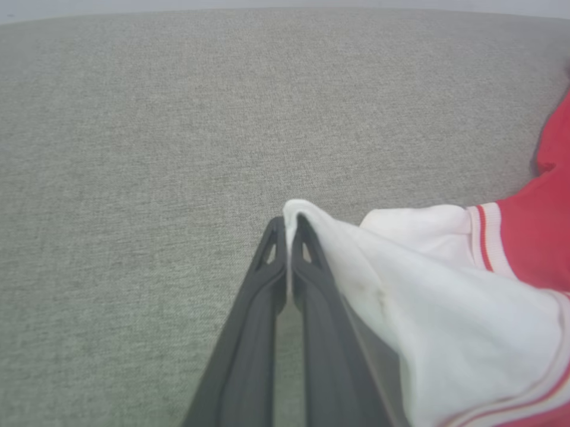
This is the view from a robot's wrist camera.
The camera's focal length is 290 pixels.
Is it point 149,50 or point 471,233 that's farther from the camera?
Point 149,50

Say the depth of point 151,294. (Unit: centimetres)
13.7 cm

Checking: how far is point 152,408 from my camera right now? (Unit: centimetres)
11.7 cm

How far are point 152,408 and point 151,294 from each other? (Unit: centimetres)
4.6 cm

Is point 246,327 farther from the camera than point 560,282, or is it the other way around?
Point 560,282

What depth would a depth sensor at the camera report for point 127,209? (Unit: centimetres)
15.9 cm

